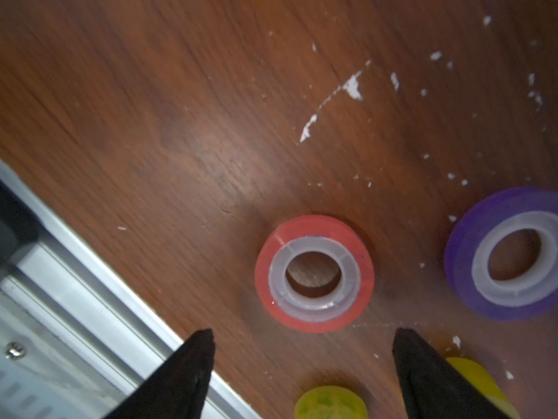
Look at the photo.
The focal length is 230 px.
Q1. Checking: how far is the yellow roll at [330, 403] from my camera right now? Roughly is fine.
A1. 12 centimetres

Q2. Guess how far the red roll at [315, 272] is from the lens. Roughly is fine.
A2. 11 centimetres

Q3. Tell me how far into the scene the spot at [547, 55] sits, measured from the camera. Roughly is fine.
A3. 8 centimetres

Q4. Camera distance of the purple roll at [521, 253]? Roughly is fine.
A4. 10 centimetres

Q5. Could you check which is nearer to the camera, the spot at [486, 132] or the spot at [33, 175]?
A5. the spot at [486, 132]

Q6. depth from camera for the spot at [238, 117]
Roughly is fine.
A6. 9 centimetres

